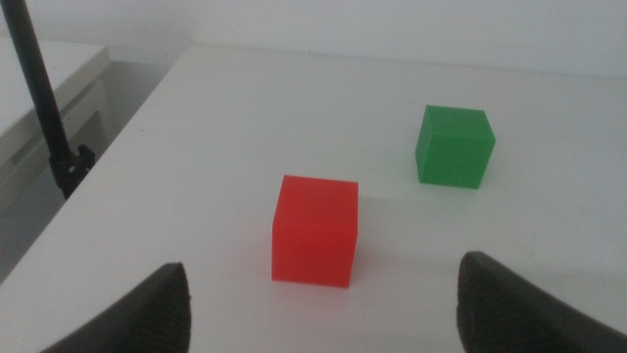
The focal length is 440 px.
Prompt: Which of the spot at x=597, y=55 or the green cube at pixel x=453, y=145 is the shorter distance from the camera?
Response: the green cube at pixel x=453, y=145

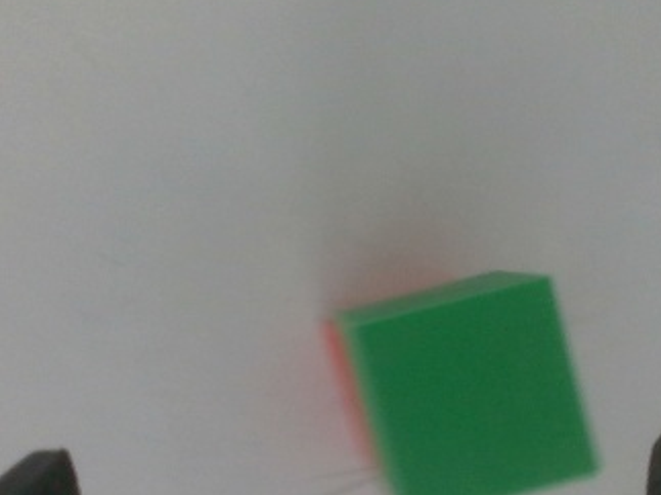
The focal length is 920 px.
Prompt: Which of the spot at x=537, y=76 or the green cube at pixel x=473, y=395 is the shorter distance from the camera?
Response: the green cube at pixel x=473, y=395

